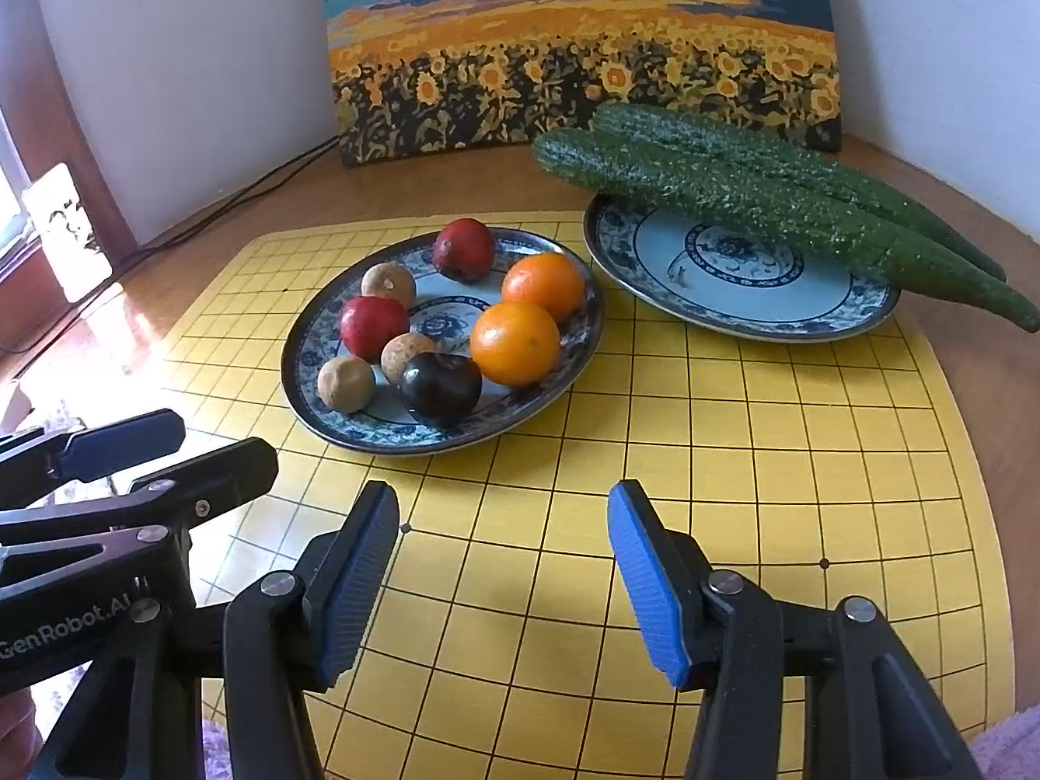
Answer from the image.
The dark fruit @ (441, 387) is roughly 1.1 inches across.
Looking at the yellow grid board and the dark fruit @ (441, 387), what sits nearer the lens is the yellow grid board.
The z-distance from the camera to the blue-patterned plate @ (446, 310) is 9.0 inches.
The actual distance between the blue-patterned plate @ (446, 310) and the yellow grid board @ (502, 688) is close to 6.6 inches.
